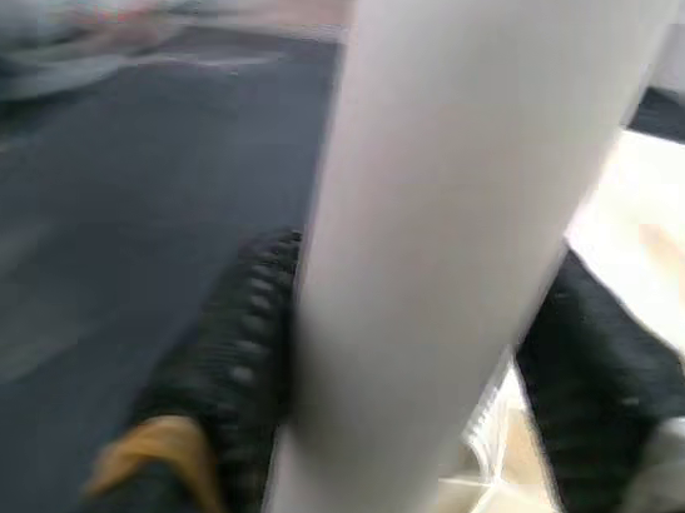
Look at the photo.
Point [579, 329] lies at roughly 7 cm from the camera.
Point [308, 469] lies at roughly 8 cm from the camera.
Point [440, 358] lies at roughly 7 cm from the camera.
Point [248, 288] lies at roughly 7 cm from the camera.
